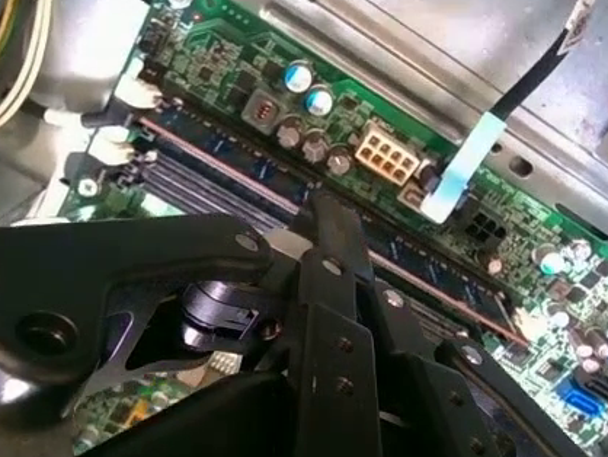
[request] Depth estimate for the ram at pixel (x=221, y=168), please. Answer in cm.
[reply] 16.7 cm
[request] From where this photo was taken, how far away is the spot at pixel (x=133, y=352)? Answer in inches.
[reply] 3.9 in
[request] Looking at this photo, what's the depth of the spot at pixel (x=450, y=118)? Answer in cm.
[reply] 19.6 cm
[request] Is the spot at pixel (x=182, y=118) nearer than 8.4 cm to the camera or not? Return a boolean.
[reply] false
